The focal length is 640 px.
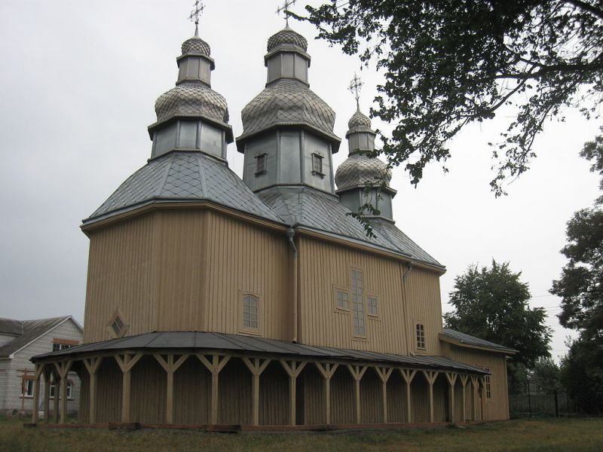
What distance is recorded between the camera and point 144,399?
624 inches

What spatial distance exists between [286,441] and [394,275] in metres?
10.4

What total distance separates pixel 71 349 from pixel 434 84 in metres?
11.6

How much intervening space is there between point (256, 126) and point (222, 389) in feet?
35.5

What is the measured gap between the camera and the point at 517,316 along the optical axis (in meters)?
36.5

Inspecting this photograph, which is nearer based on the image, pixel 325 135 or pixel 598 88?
pixel 598 88

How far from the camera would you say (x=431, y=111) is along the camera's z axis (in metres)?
11.6

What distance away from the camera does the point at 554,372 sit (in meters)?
52.3

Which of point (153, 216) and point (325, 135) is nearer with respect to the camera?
point (153, 216)

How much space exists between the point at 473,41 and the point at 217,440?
871 cm

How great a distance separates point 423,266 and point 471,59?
14517 millimetres

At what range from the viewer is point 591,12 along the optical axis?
10391mm

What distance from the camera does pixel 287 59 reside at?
980 inches

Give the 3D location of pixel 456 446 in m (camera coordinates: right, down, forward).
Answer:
(3.41, 4.85, 14.17)

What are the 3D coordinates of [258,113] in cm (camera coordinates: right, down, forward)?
(-158, -417, 2388)

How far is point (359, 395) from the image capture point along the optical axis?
19.4 metres

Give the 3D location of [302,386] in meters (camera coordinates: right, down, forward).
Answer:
(0.03, 4.46, 17.97)

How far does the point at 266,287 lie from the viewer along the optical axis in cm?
1856

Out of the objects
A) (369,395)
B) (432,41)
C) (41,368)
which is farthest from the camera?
(369,395)

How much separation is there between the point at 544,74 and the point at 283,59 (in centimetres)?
1510

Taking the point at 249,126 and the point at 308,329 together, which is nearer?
the point at 308,329

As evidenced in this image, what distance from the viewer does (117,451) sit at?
10.8m

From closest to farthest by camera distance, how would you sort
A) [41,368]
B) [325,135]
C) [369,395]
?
1. [41,368]
2. [369,395]
3. [325,135]
